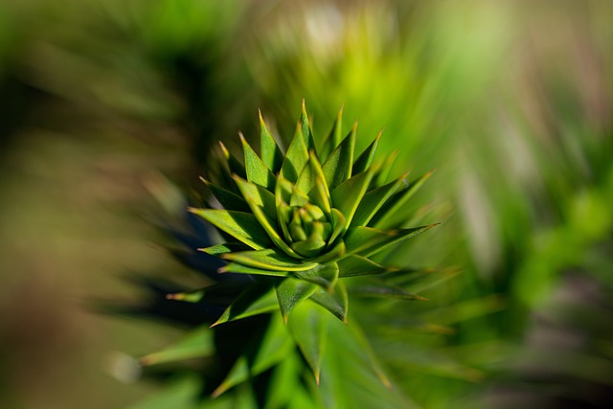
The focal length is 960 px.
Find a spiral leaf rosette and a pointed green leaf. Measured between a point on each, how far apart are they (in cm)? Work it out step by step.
Spiral leaf rosette: pixel (305, 218), depth ≈ 31.2 cm
Pointed green leaf: pixel (268, 261), depth ≈ 30.8 cm
Difference in the image plane ≈ 1.8 cm
Depth difference = 31.2 - 30.8 = 0.4 cm
Distance = sqrt(difference in the image plane^2 + depth difference^2) = sqrt(1.8^2 + 0.4^2) = 1.8 cm
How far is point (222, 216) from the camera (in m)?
0.31
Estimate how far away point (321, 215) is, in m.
0.31
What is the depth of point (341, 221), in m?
0.30
